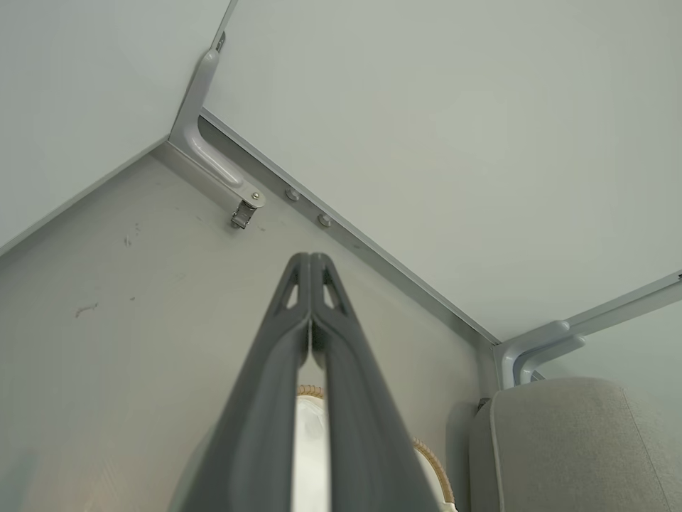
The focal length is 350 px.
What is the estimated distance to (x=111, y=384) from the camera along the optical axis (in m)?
0.387

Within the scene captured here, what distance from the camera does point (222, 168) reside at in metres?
0.598

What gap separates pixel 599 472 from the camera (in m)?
0.510

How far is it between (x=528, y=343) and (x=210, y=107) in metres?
0.916

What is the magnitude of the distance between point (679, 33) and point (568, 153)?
0.662 ft

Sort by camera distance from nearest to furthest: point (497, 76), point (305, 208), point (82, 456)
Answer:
point (82, 456)
point (497, 76)
point (305, 208)

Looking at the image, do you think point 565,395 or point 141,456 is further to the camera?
point 565,395

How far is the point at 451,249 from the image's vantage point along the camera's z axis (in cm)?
78.9

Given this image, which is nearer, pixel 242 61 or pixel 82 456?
pixel 82 456

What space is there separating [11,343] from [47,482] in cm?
14.9

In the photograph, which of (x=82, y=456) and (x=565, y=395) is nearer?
(x=82, y=456)

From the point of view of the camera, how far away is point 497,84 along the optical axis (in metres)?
0.564

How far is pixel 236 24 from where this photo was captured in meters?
0.542

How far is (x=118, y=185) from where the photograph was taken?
0.511 metres

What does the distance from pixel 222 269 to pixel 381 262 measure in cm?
43.8

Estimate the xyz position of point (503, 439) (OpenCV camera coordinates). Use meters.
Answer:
(0.284, 0.322, 0.646)

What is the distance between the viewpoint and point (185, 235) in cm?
55.2

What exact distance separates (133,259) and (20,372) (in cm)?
19.4

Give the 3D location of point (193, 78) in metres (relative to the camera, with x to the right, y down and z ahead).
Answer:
(-0.214, -0.261, 0.482)

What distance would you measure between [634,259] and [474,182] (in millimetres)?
358

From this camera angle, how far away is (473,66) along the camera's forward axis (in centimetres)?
55.3

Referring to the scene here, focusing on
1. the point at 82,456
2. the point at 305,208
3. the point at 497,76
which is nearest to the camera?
the point at 82,456

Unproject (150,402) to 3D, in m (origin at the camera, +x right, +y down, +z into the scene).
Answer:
(-0.233, 0.182, 0.408)
